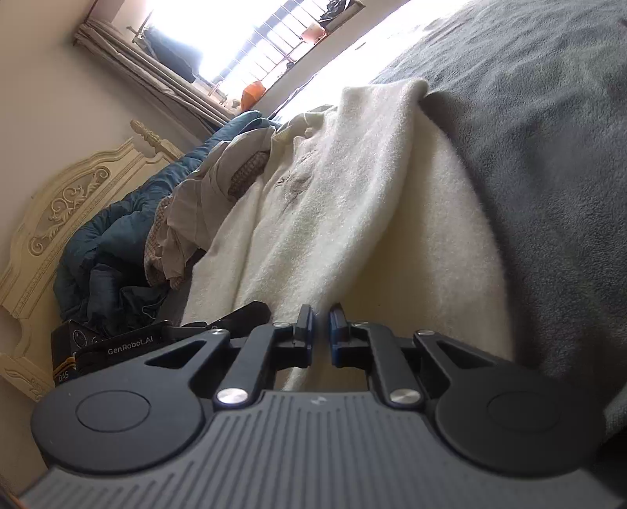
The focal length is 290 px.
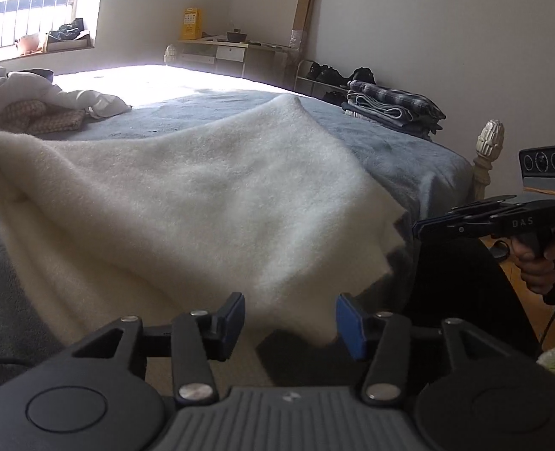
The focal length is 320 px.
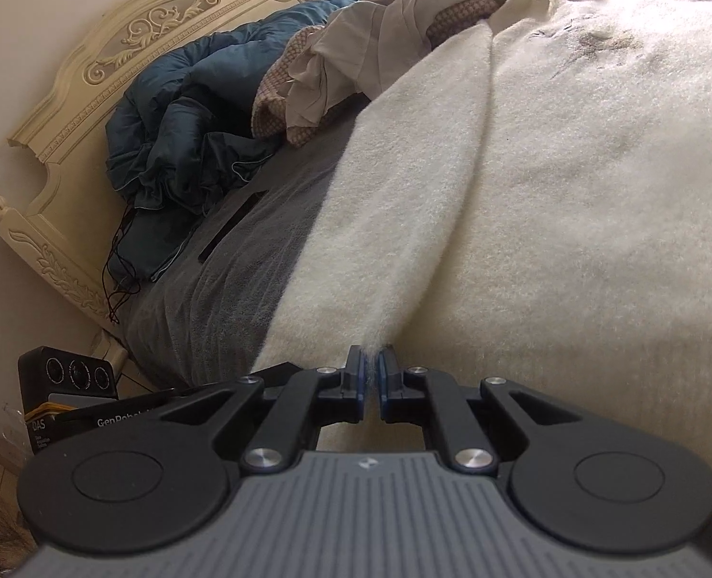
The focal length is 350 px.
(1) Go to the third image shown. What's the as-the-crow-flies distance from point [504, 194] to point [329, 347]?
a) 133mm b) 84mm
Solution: a
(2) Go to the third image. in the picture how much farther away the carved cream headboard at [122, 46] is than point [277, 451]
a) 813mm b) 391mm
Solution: a
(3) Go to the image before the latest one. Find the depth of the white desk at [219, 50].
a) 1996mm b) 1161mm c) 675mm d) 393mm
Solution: a
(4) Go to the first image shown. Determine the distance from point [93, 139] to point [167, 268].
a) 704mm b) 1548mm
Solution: b
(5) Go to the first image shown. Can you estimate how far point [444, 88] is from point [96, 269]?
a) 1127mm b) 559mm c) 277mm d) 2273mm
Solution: a
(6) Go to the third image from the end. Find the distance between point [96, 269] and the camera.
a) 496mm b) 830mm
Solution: b
